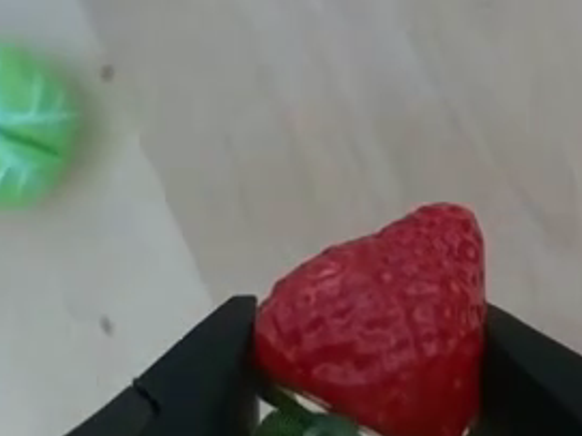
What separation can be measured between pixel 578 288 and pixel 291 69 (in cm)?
11.7

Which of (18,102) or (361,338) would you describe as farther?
(18,102)

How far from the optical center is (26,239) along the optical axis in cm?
23.6

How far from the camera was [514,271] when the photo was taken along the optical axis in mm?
225

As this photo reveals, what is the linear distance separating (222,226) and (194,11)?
0.07 metres

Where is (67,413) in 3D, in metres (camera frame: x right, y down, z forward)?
(-0.077, 0.068, 0.241)

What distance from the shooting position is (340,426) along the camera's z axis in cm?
8.4

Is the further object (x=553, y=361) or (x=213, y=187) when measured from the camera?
(x=213, y=187)

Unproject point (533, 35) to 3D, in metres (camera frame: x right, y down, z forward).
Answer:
(0.076, -0.057, 0.216)

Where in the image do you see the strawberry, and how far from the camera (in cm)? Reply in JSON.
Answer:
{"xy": [372, 323], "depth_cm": 8.2}

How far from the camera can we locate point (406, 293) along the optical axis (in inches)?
3.33

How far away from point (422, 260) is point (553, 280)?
153mm

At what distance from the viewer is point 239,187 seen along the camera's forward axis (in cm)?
22.9

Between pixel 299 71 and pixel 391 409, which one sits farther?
pixel 299 71

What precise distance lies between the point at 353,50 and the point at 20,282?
0.14 meters

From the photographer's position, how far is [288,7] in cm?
22.1

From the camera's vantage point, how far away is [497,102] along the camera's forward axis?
0.720ft

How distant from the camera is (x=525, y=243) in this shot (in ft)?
0.73
